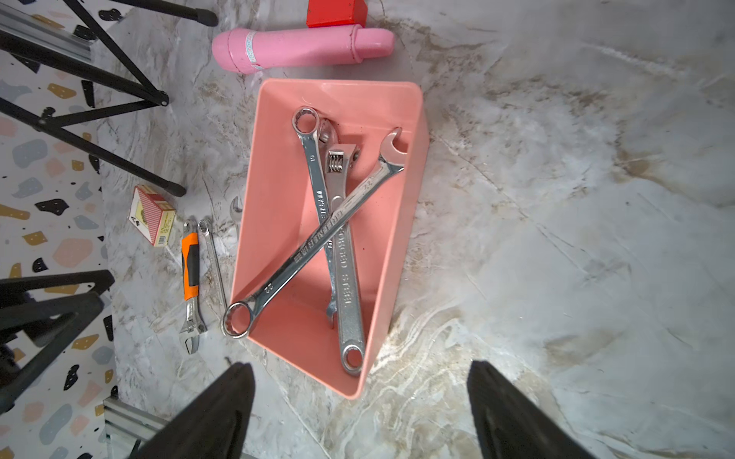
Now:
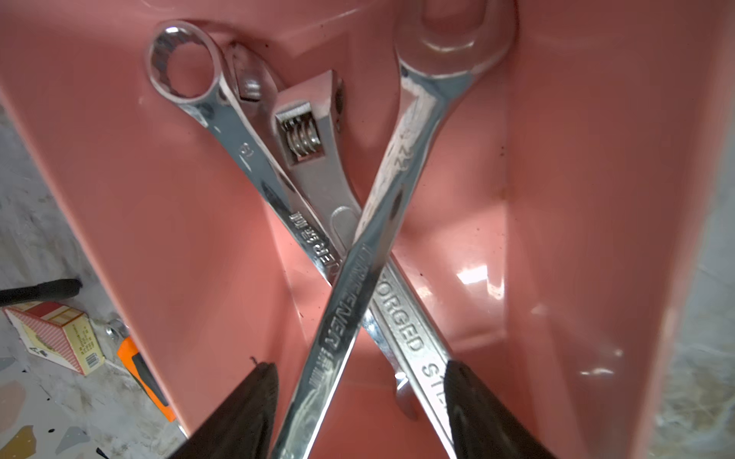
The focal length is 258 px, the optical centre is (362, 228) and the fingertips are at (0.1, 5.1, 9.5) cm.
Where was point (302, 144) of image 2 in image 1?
[334, 166]
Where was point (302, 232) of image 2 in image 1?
[319, 200]
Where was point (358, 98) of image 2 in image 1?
[362, 158]
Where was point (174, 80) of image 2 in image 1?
[299, 124]
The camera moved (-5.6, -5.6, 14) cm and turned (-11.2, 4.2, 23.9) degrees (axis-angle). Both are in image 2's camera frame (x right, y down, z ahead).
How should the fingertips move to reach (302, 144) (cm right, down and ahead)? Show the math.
Same point in image 1: (334, 166)
Lens distortion: small, but non-square pixels can throw off triangulation
Depth by eye ≈ 11.6 cm
Right of the camera ≈ -2.7 cm
Down from the camera ≈ -3.5 cm
From the fingertips = (right, down, depth) - fingertips = (-2.7, -3.5, 11.6) - (0.1, 5.1, 9.5) = (-2.8, -8.6, 2.1) cm
Would the fingertips close on that exact spot? no
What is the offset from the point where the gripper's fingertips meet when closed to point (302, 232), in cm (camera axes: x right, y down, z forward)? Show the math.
Same point in image 1: (319, 200)
Lens distortion: small, but non-square pixels can throw off triangulation
Depth by eye ≈ 11.9 cm
Right of the camera = (x - centre x) · depth / focal length = (302 - 362) · 11.9 / 258 = -2.8 cm
Down from the camera = (y - centre y) · depth / focal length = (232 - 228) · 11.9 / 258 = 0.2 cm
From the fingertips = (right, down, depth) - fingertips = (-2.8, 0.2, 11.9) - (0.1, 5.1, 9.5) = (-2.9, -4.9, 2.4) cm
Would the fingertips close on that exact spot? no
